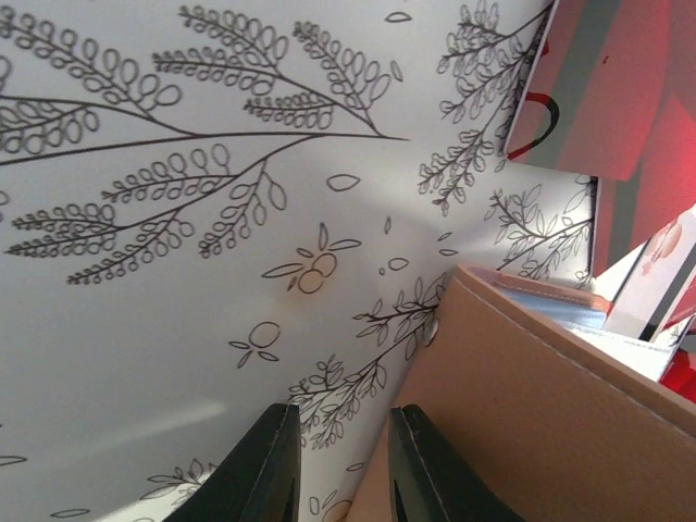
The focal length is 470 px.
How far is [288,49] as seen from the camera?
67 mm

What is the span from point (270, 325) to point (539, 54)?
73 mm

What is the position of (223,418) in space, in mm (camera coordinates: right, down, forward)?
(-23, 30, 88)

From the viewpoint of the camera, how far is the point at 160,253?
0.07m

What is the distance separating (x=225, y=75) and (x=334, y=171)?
0.02 metres

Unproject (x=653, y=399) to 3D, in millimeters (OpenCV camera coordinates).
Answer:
(40, 18, 63)

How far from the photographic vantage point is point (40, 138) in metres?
0.06

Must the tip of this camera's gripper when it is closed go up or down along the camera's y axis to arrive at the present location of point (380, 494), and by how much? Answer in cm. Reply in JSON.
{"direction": "down", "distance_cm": 2.2}

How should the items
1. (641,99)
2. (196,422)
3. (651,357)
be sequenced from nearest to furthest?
(196,422) < (641,99) < (651,357)

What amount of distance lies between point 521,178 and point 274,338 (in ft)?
0.22

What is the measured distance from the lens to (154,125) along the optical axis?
0.201ft

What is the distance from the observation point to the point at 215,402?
8.5 cm

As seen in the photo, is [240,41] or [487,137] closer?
[240,41]

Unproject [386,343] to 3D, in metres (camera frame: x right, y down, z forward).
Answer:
(0.009, 0.018, 0.105)

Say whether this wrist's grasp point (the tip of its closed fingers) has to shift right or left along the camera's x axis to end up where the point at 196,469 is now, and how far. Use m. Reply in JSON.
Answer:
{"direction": "left", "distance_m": 0.029}

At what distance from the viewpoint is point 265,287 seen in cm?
8.1

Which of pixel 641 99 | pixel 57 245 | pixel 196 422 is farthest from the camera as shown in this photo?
pixel 641 99

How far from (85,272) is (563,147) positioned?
0.10m

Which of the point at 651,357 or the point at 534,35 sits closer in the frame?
the point at 534,35

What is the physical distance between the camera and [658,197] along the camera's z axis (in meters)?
0.14

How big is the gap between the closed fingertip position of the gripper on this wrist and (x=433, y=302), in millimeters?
34

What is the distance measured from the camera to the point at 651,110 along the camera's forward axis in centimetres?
12.1

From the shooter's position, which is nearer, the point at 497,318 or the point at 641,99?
the point at 497,318

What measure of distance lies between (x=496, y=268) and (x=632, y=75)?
0.06m

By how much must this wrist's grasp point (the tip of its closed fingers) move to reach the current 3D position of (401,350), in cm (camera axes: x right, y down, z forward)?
(1.3, -1.3, 1.4)

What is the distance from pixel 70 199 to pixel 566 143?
99 mm

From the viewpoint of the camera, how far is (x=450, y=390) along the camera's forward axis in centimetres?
9.8
